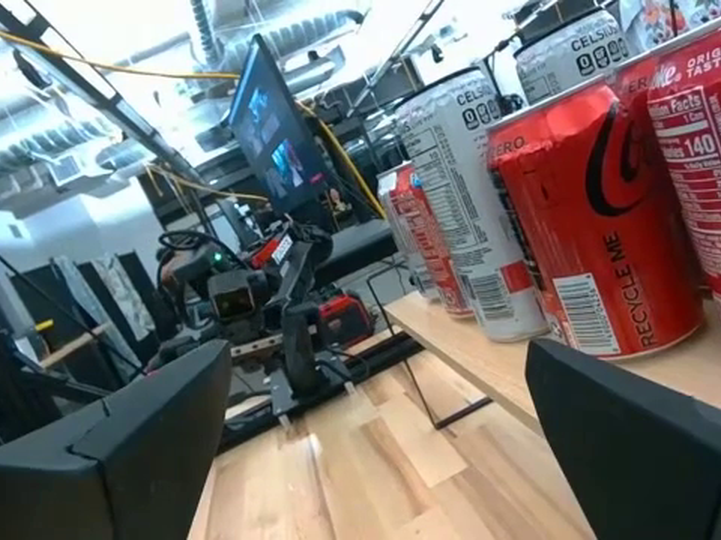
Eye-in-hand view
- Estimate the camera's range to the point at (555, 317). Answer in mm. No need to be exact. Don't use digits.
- two hundred thirty-four millimetres
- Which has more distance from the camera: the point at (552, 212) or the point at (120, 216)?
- the point at (120, 216)
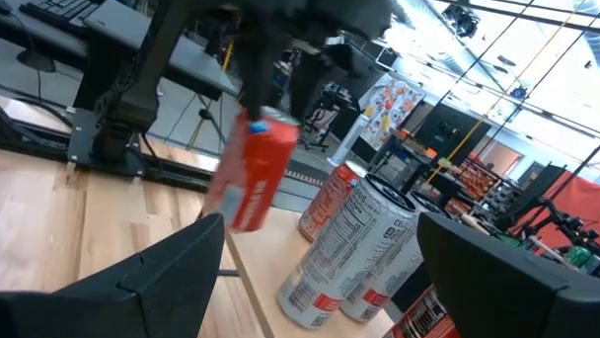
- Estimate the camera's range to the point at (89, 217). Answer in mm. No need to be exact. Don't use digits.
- four hundred seventy-one millimetres
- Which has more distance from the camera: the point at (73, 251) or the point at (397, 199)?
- the point at (73, 251)
